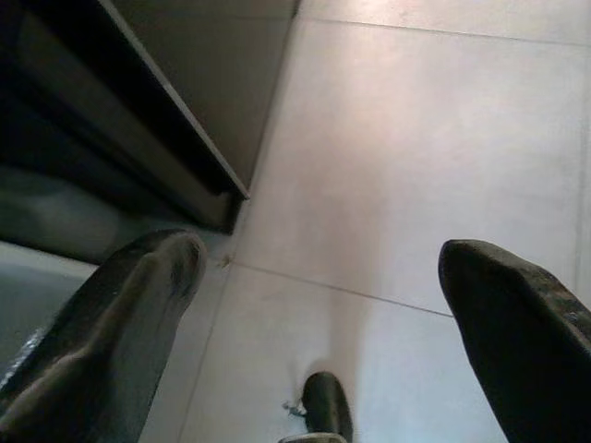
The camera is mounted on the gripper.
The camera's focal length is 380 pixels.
Q: The surface at (580, 279) is it farther from camera than the surface at (535, 344)? True or false?
A: True
Q: camera to the surface at (370, 209) distance pls
(in centimeters)
A: 70.6
Q: Give the depth of the surface at (286, 287) relative to the camera. (in centimeters)
A: 68.4
Q: distance camera the surface at (283, 290)
(in centimeters)
A: 68.2
Q: distance the surface at (561, 162) and the surface at (370, 209)
(in centimeters)
A: 36.1
Q: Depth check: is the surface at (434, 29) in front of the surface at (561, 162) from the camera's point of view? True or false?
A: False
Q: Judging from the image, how far is the surface at (286, 287) from the surface at (283, 290) (centimeters)?
A: 0.7
